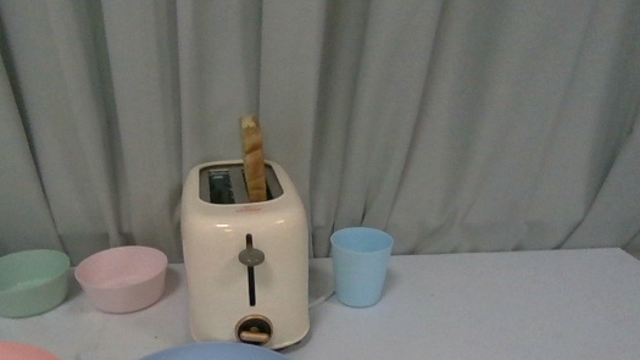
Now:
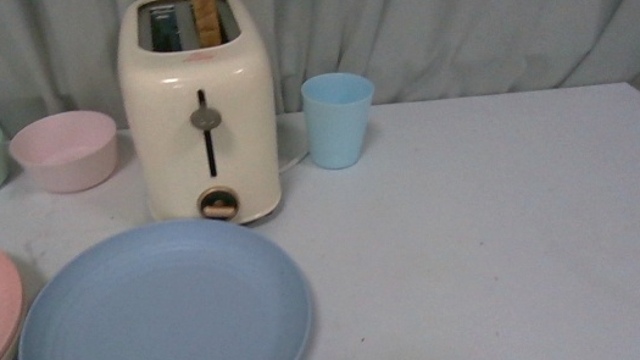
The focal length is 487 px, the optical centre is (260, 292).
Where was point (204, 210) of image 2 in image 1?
[240, 335]
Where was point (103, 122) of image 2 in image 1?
[156, 256]
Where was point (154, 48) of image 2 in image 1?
[210, 200]
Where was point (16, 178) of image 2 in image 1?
[74, 298]
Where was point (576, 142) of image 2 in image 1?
[578, 295]
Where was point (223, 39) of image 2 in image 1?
[268, 196]
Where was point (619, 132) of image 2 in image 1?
[618, 289]
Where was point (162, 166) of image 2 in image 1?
[208, 294]
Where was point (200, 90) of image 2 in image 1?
[248, 234]
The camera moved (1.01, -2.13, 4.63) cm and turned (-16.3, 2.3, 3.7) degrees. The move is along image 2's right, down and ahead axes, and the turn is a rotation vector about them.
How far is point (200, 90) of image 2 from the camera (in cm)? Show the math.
Match in image 1: (248, 234)
Lens distortion: small
Corrected for the turn = (248, 234) rotated by (16.3, -2.3, -3.7) degrees = (218, 86)
Parallax in x = 218 - 200 = 18 px
Pixels from centre = 218 - 260 = -42 px
Depth = (focal length × move right - pixels from centre × move ahead) / parallax = (487 × 1.01 - (-42) × 4.63) / 18 = (491.87 - (-194.46)) / 18 = 686.33 / 18 = 38.1 cm
